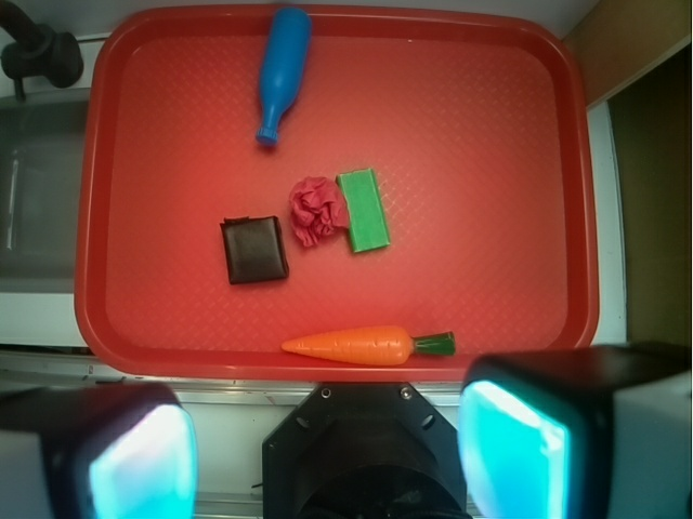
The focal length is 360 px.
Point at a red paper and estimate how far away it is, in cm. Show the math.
Pixel: (315, 211)
Edges: (302, 180), (329, 236)
Size in pixels = sqrt((329 - 302)^2 + (236 - 180)^2) = 62 px
Physical size ≈ 4.3 cm
Distance from the camera = focal length * physical size / size in pixels = 360 * 4.3 / 62 = 25.0 cm
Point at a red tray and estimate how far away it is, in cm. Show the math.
Pixel: (498, 130)
Edges: (81, 191), (592, 196)
Size in pixels = sqrt((592 - 81)^2 + (196 - 191)^2) = 511 px
Physical size ≈ 40.9 cm
Distance from the camera = focal length * physical size / size in pixels = 360 * 40.9 / 511 = 28.8 cm
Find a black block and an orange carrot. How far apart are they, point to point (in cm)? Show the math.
Black block: at (255, 249), depth ≈ 25.8 cm
Orange carrot: at (363, 344), depth ≈ 25.7 cm
Gap in the image plane ≈ 10.4 cm
Depth gap = 25.8 - 25.7 = 0.1 cm
Total distance = sqrt(gap in the image plane^2 + depth gap^2) = sqrt(10.4^2 + 0.1^2) = 10.4 cm
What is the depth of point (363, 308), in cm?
27.5
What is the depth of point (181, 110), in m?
0.286
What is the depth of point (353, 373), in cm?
25.9
